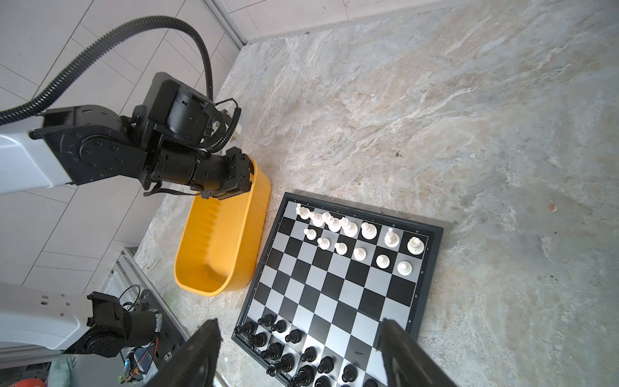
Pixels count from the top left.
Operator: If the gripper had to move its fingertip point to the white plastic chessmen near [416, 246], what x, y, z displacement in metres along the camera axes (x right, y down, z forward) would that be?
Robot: (0.137, -0.009, 0.155)
